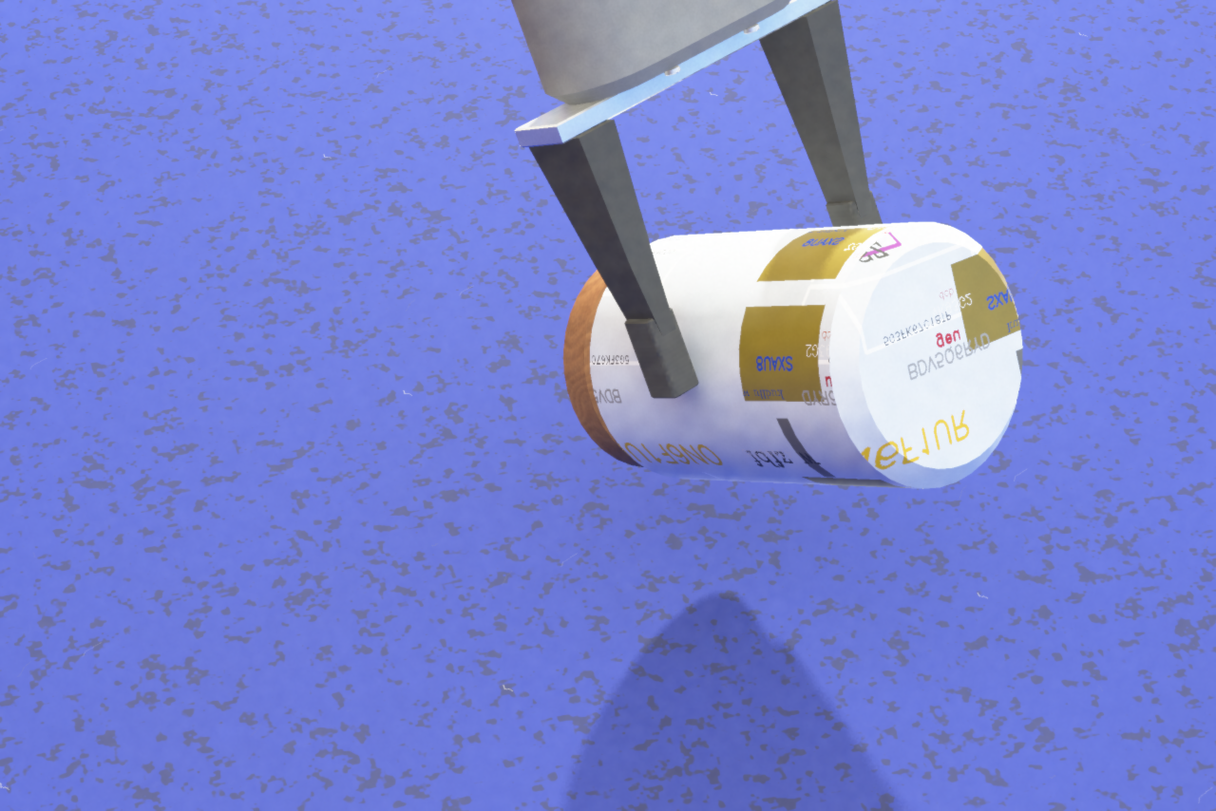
**Next: the spot at (x=770, y=103) or the jar located at (x=810, y=359), which is closer to the camera?**
The jar located at (x=810, y=359).

**Next: the spot at (x=1163, y=92) or the spot at (x=476, y=516), which is closer to the camera?**
The spot at (x=476, y=516).

**Next: the spot at (x=727, y=377) or the spot at (x=448, y=151), which is closer to the camera?**
The spot at (x=727, y=377).

**Next: the spot at (x=1124, y=371) or the spot at (x=594, y=73), which is closer to the camera?**
The spot at (x=594, y=73).

**I'm wondering how far the spot at (x=476, y=516) is from the jar located at (x=810, y=359). (in millimetres)**
About 187 millimeters.

**The spot at (x=1124, y=371) to the spot at (x=1163, y=92), how far? (in millimetres)**
About 187 millimeters.

